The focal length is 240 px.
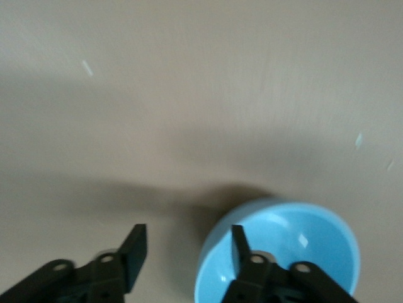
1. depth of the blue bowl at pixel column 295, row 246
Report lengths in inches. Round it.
Measured from the camera, the blue bowl at pixel column 295, row 246 is 9in away.
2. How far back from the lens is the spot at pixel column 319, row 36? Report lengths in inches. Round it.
In this image, the depth of the spot at pixel column 319, row 36 is roughly 8in.
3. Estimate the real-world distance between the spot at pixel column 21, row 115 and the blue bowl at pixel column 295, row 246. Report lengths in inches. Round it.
A string stretched from the spot at pixel column 21, row 115 to the blue bowl at pixel column 295, row 246 would measure 10in.
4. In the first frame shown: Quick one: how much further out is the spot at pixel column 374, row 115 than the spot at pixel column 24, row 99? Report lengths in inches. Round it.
The depth of the spot at pixel column 374, row 115 exceeds that of the spot at pixel column 24, row 99 by 2in.
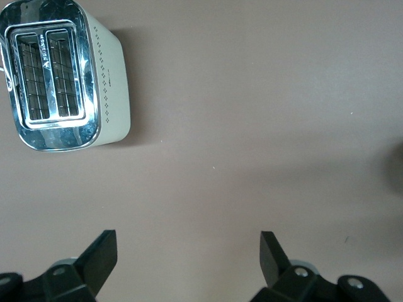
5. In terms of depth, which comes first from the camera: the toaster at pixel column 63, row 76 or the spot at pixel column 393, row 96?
Depth-wise, of the toaster at pixel column 63, row 76 and the spot at pixel column 393, row 96, the nearer is the toaster at pixel column 63, row 76.
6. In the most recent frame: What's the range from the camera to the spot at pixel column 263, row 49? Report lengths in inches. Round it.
The distance from the camera to the spot at pixel column 263, row 49 comes out to 22in.
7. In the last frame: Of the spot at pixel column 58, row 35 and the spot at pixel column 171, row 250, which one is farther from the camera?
Ranking the spot at pixel column 171, row 250 and the spot at pixel column 58, row 35 by depth, the farther comes out as the spot at pixel column 171, row 250.
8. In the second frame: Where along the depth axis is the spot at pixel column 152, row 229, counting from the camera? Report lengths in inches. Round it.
The depth of the spot at pixel column 152, row 229 is 24in.
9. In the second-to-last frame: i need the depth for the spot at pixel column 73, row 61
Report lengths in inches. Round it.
The z-distance from the camera to the spot at pixel column 73, row 61 is 7in.
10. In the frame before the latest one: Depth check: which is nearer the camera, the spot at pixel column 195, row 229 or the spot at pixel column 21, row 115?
Of the spot at pixel column 195, row 229 and the spot at pixel column 21, row 115, the one in front from the camera's view is the spot at pixel column 21, row 115.
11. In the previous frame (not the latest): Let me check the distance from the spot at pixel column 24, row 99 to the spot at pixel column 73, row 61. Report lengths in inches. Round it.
A straight line from the spot at pixel column 24, row 99 to the spot at pixel column 73, row 61 would be 2in long.
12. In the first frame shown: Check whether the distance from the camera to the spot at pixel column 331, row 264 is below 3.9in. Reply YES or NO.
NO.
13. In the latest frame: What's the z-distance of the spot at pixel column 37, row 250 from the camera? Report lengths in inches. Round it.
The camera is separated from the spot at pixel column 37, row 250 by 25in.
